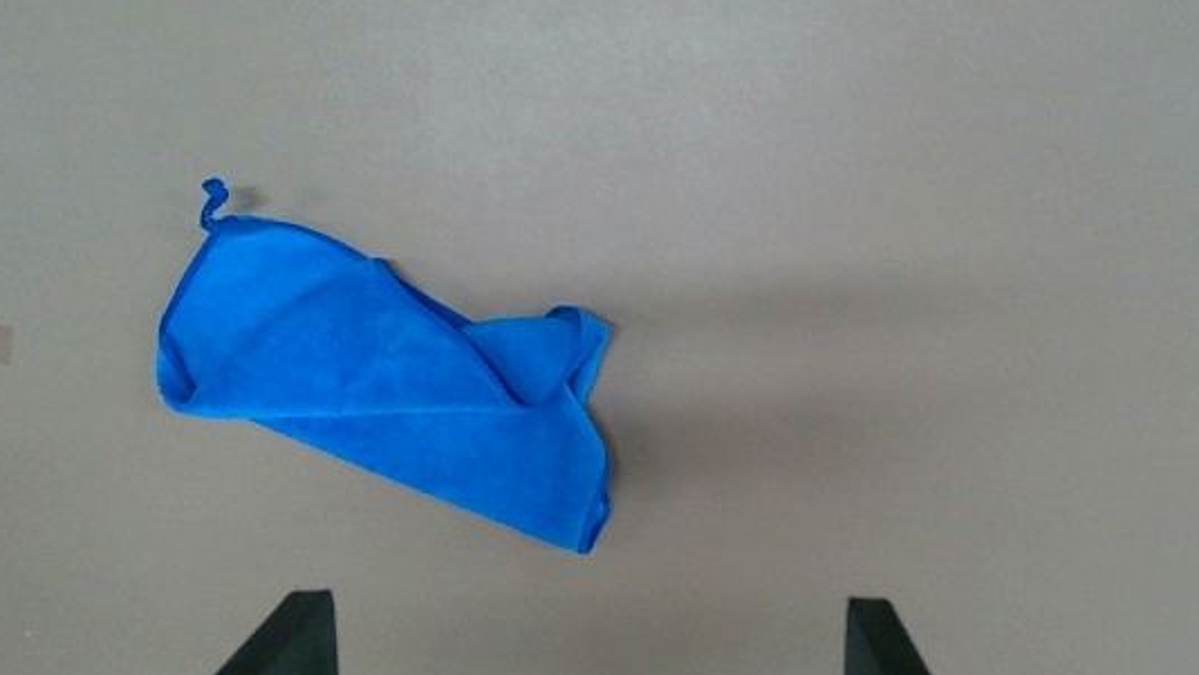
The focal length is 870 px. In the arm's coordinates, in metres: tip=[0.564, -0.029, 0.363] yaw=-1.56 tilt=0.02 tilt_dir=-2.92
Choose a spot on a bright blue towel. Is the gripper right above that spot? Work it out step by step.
Bright blue towel: at (294, 335)
Going straight down, the gripper lands at: (629, 316)
Offset right in the picture: about -0.200 m
Offset up in the picture: about -0.008 m
Picture right, in the arm's axes = (cos(yaw), sin(yaw)) = (cos(-1.56), sin(-1.56)) = (0.011, -1.000)
Picture up, in the arm's axes = (-sin(yaw), cos(yaw)) = (1.000, 0.011)
Move = offset right * picture right + offset up * picture up = -0.200 * (0.011, -1.000) + (-0.008) * (1.000, 0.011) = (-0.010, 0.200) m
Goal = tip + move = (0.564, -0.029) + (-0.010, 0.200) = (0.554, 0.171) m
Length of the move = sqrt((-0.010)^2 + 0.200^2) = 0.200 m
Lined up (within 0.02 m)? 0.200 >= 0.02, so no
